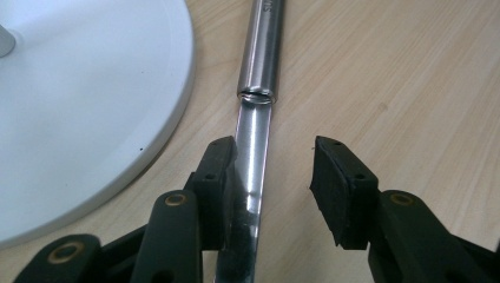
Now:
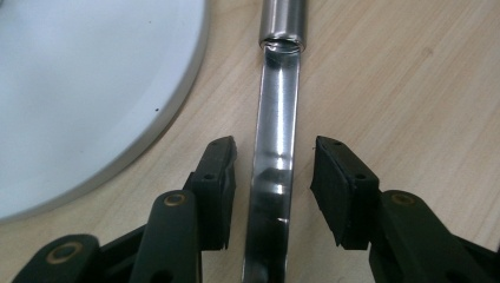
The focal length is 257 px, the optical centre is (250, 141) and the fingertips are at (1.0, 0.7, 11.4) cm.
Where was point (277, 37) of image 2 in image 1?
[253, 90]
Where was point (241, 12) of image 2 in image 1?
[223, 66]
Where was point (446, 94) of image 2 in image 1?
[399, 144]
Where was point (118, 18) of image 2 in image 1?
[114, 67]
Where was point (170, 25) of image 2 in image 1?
[160, 75]
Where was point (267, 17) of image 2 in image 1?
[244, 73]
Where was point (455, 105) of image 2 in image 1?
[408, 153]
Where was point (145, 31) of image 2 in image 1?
[138, 79]
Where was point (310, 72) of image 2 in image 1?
[282, 120]
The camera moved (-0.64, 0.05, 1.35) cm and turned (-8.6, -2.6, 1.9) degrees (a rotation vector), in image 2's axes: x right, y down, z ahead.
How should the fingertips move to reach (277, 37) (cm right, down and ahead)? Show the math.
Same point in image 1: (253, 90)
Lens distortion: small
With the camera's turn undone = (253, 90) rotated by (8.6, 2.6, -1.9) degrees = (263, 48)
Parallax in x = 263 - 277 = -14 px
Pixels from centre = 263 - 250 = 13 px
Depth = (focal length * move right - pixels from centre * move ahead) / parallax = (257 * (-0.64) - 13 * 1.35) / (-14) = (-164.48 - 17.55) / (-14) = -182.03 / (-14) = 13.0 cm
Right of the camera = (x - centre x) * depth / focal length = (277 - 250) * 13.0 / 257 = 1.4 cm
Down from the camera = (y - centre y) * depth / focal length = (37 - 141) * 13.0 / 257 = -5.3 cm
Offset = (right, down, depth) - fingertips = (1.4, -5.3, 13.0) - (1.0, 0.7, 11.4) = (0.4, -6.0, 1.6) cm
If I closed now, would that point be between the fingertips? no
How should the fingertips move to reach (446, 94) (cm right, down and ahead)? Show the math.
Same point in image 1: (399, 144)
Lens distortion: small
With the camera's turn undone = (399, 144) rotated by (8.6, 2.6, -1.9) degrees = (416, 99)
Parallax in x = 416 - 446 = -30 px
Pixels from centre = 416 - 250 = 166 px
Depth = (focal length * move right - pixels from centre * move ahead) / parallax = (257 * (-0.64) - 166 * 1.35) / (-30) = (-164.48 - 224.1) / (-30) = -388.58 / (-30) = 13.0 cm
Right of the camera ≈ 10.1 cm
Down from the camera ≈ -2.4 cm
Offset = (right, down, depth) - fingertips = (10.1, -2.4, 13.0) - (1.0, 0.7, 11.4) = (9.1, -3.1, 1.6) cm
If I closed now, would that point be between the fingertips? no
